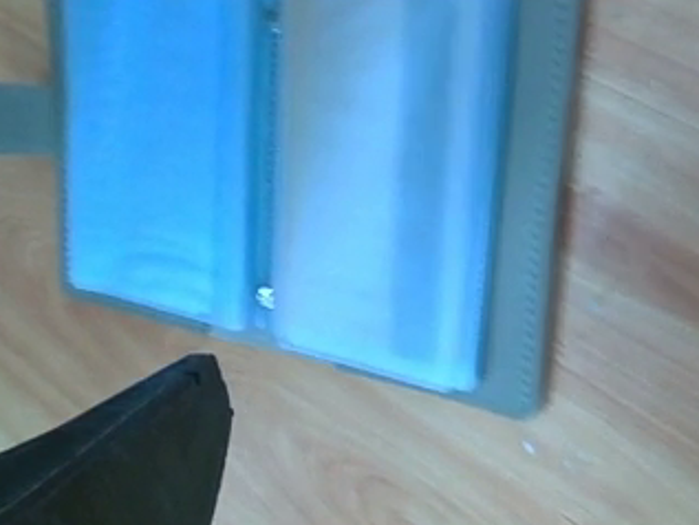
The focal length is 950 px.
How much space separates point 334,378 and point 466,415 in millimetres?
41

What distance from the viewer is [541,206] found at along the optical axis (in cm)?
20.8

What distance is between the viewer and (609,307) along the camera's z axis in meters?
0.209

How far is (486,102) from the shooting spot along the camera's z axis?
8.14 inches

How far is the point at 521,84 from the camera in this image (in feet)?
0.674

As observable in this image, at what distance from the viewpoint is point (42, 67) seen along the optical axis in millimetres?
302

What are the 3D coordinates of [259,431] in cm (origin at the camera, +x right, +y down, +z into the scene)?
(-2.5, 4.9, 27.8)

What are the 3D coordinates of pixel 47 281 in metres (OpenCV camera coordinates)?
(-0.095, 0.006, 0.319)

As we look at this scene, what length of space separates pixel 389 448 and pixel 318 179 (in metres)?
0.074

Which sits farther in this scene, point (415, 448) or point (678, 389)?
point (415, 448)

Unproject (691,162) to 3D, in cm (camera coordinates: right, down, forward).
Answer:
(7.2, -2.1, 19.3)

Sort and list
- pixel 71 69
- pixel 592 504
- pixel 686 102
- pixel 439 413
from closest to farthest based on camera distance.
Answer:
pixel 686 102, pixel 592 504, pixel 439 413, pixel 71 69

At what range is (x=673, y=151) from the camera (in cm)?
19.4

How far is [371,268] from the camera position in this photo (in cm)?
23.0

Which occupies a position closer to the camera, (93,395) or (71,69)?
(71,69)

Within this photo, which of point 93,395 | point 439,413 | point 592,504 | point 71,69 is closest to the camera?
point 592,504

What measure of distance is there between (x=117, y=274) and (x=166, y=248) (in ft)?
0.069

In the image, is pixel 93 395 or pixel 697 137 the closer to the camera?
pixel 697 137

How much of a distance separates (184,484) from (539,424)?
0.115 metres

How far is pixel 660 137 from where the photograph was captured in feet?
0.641

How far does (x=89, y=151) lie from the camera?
0.906 ft

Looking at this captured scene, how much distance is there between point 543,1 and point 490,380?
3.46 inches

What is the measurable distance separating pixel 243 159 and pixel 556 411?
101 millimetres
